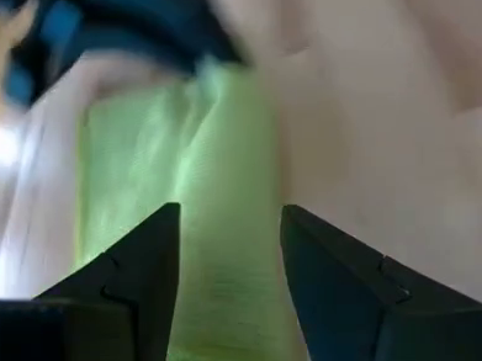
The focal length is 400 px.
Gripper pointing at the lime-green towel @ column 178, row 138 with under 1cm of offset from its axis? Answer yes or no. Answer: No
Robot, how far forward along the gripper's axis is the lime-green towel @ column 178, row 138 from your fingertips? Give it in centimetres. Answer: 9
